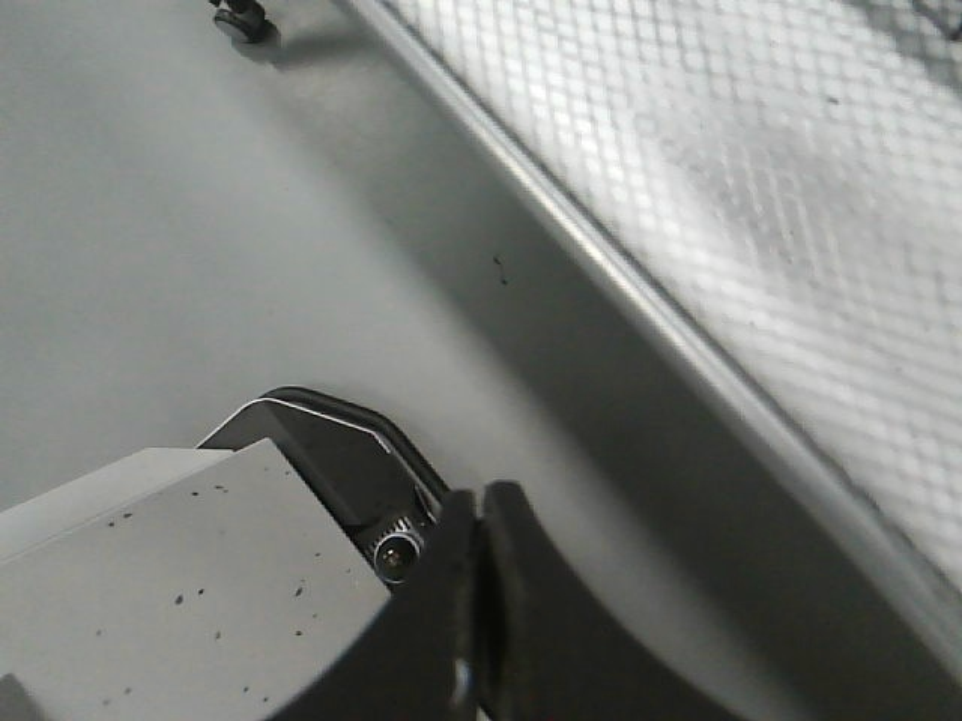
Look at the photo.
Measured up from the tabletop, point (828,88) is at 0 inches.
